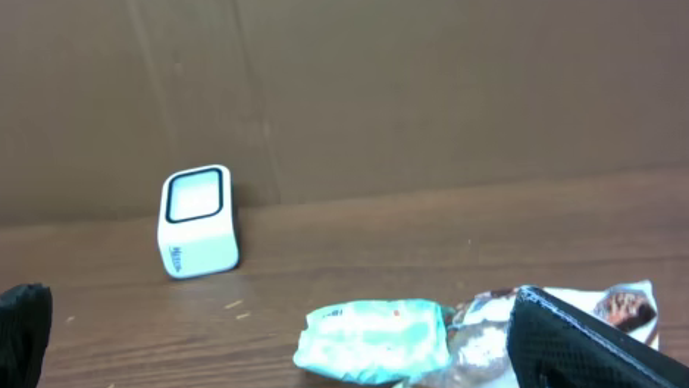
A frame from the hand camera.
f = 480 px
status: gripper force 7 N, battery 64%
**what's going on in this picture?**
a small white device and a couple of shiny packets, one of them teal, sit on a brown wooden table, with dark gripper fingers at the edges.

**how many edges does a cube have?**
a cube has 12 edges.

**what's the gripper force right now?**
the gripper force is 7 N.

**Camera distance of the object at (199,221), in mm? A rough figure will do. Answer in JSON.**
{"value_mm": 562}

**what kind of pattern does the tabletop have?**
brown wood grain

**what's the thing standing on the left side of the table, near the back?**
it's a small white device with a dark-framed square on its front.

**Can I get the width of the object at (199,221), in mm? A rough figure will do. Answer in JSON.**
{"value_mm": 92}

